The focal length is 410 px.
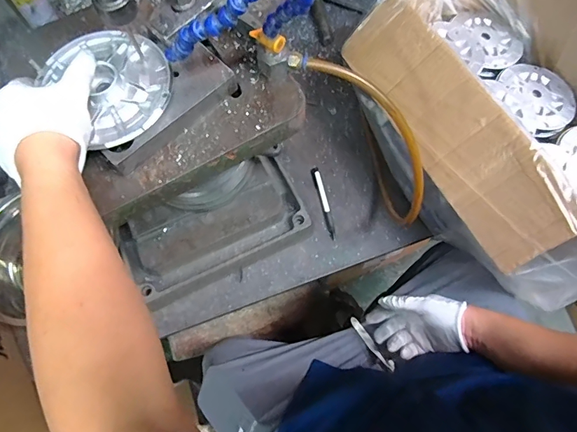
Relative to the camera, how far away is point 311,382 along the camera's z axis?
60.0 cm

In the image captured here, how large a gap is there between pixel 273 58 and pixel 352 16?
1.839 ft

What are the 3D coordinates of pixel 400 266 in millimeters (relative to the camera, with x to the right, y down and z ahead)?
(371, 168, 1345)

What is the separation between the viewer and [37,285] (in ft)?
0.949

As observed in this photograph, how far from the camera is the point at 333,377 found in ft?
1.941

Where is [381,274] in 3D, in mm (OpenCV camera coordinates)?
(304, 190, 1323)

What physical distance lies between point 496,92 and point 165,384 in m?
0.650

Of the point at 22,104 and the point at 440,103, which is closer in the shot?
the point at 22,104

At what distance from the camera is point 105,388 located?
26.6cm

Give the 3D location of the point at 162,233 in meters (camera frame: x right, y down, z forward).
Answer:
(-0.199, 0.028, 0.642)

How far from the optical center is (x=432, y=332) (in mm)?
577

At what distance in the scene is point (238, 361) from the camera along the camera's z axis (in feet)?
2.182

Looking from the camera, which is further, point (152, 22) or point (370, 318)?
point (370, 318)

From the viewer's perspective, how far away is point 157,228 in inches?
25.40

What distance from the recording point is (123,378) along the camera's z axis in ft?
0.898

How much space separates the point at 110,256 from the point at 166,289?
324 millimetres

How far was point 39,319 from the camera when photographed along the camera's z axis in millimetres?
280

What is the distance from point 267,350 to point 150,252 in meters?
0.249

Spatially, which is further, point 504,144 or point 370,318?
point 370,318

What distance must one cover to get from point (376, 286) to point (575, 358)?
0.860m

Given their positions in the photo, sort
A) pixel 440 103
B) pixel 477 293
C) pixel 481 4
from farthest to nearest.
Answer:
1. pixel 481 4
2. pixel 477 293
3. pixel 440 103

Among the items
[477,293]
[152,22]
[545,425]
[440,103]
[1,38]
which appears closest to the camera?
[545,425]

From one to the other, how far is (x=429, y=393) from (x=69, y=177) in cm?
36.3
